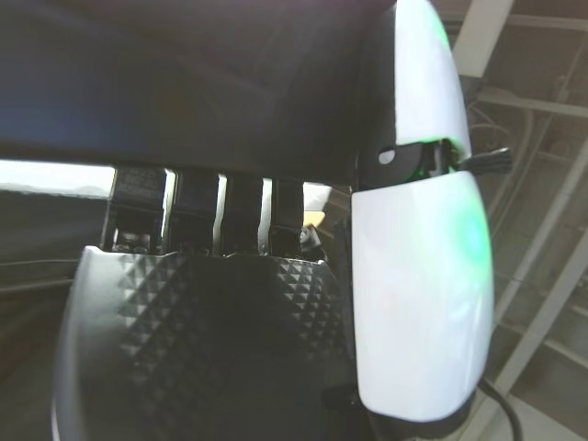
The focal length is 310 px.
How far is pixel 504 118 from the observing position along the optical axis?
191.1 cm

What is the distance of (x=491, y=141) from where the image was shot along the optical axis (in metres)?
1.976

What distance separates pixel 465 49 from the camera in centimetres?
163.6

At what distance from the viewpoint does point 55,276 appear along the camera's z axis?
1.715 feet

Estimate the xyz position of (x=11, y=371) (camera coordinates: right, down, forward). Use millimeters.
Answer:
(-428, 189, 429)

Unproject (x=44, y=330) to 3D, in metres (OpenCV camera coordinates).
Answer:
(-0.423, 0.143, 0.484)

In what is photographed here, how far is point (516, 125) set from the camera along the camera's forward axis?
1.894 metres

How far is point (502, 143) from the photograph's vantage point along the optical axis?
6.437 ft

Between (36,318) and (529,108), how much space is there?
95.25 inches

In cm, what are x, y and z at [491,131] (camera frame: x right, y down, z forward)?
(121.9, -71.9, 195.7)

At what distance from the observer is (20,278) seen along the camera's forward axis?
48.6cm

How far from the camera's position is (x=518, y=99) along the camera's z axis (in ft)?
5.917

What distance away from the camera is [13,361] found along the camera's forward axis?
0.437m
